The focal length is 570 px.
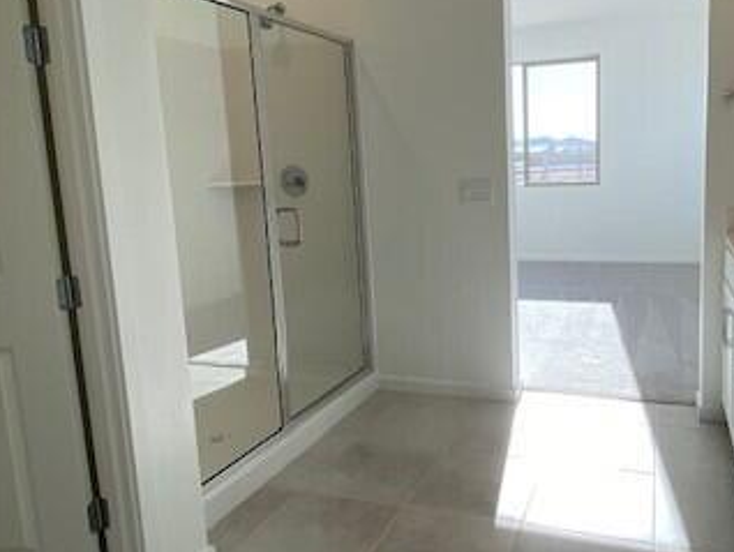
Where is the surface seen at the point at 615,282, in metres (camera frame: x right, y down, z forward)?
(2.38, 0.06, 5.05)

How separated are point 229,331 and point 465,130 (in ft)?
5.12

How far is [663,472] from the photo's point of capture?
6.90 ft

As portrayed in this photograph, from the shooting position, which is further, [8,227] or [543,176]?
[543,176]

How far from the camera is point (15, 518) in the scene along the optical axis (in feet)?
5.91

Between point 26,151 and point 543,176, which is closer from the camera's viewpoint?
point 26,151

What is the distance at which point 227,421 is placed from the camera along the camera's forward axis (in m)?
2.82

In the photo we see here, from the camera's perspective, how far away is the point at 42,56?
155cm

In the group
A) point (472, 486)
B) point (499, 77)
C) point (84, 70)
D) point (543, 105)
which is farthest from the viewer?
point (543, 105)

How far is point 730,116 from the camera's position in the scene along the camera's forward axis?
2157mm

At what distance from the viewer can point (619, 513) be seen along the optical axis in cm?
191

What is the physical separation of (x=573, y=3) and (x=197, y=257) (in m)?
4.14

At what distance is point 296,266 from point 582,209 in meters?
4.12

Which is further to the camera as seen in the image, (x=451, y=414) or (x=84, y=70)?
(x=451, y=414)

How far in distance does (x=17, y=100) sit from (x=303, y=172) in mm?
1551

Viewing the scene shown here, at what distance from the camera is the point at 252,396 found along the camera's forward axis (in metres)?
2.91

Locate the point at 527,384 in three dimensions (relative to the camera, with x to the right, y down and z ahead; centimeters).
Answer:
(92, 60, 309)

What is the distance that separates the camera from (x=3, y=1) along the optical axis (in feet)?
4.99

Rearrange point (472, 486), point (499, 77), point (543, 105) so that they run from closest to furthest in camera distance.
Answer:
point (472, 486) < point (499, 77) < point (543, 105)

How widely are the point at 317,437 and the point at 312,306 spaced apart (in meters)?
0.69

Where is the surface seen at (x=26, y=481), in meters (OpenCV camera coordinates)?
(-0.85, 0.53, 1.77)

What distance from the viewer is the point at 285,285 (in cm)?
297

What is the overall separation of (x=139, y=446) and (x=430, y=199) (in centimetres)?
176
